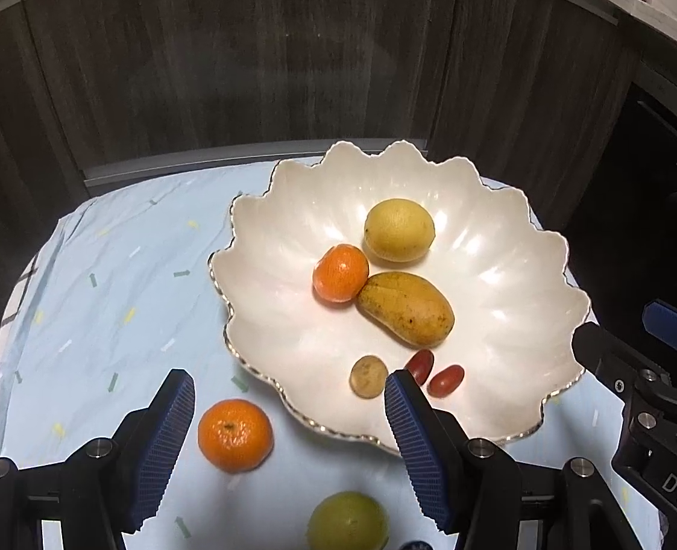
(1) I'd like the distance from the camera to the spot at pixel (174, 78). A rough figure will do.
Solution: 42 cm.
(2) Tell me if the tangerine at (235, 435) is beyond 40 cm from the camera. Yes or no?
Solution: No.
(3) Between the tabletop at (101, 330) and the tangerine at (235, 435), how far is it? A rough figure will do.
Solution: 16 cm.
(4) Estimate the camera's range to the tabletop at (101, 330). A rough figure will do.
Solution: 26 cm.
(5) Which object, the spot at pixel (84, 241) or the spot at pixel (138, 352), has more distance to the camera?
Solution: The spot at pixel (84, 241).
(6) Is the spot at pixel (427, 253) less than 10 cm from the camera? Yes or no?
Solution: No.
